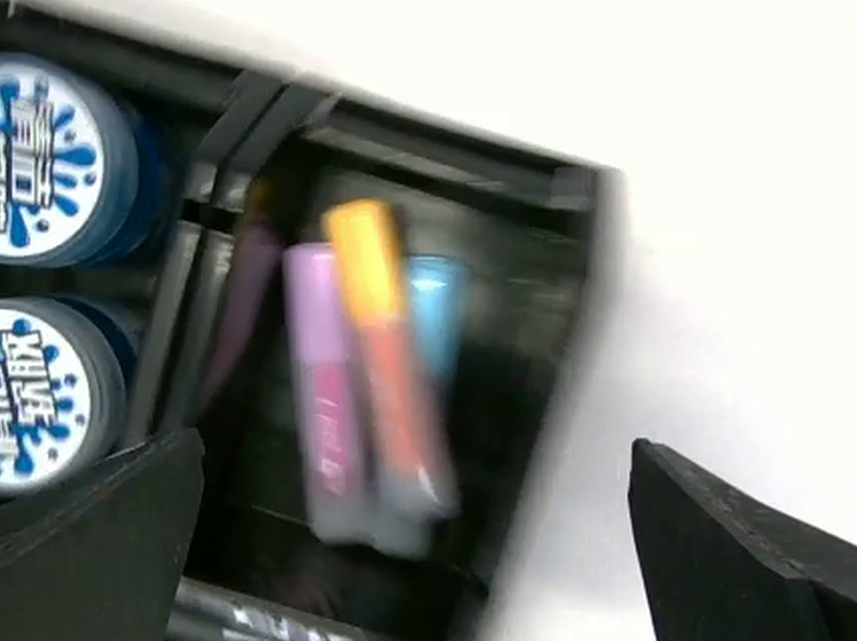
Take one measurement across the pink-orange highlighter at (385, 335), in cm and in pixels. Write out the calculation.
Physical span ~ 12.4 cm
Edge pixels: (358, 201), (424, 519)
Span in the image = sqrt((424 - 358)**2 + (519 - 201)**2) = 325 px
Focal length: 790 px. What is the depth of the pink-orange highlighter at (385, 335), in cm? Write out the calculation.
Depth = focal length * physical span / span in the image = 790 * 12.4 / 325 = 30.1 cm
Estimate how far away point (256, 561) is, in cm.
31.0
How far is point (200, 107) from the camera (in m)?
0.272
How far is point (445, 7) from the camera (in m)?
0.305
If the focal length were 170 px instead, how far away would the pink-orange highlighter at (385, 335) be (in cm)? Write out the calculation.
Depth = focal length * physical span / span in the image = 170 * 12.4 / 325 = 6.5 cm
